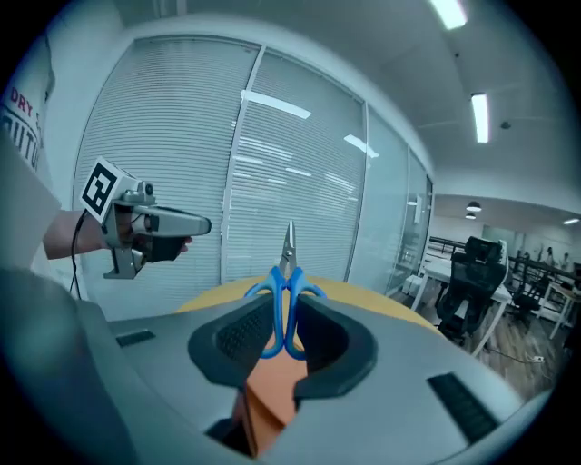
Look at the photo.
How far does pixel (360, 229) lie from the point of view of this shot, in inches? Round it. Looks like 47 inches.
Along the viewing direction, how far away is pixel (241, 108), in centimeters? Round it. 64 centimeters or so.
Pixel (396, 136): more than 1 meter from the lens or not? Yes
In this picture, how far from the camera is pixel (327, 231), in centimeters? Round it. Close to 105 centimeters.
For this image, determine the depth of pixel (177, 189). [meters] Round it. Depth: 0.60 meters.
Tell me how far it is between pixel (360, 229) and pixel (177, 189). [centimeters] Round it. approx 141 centimeters
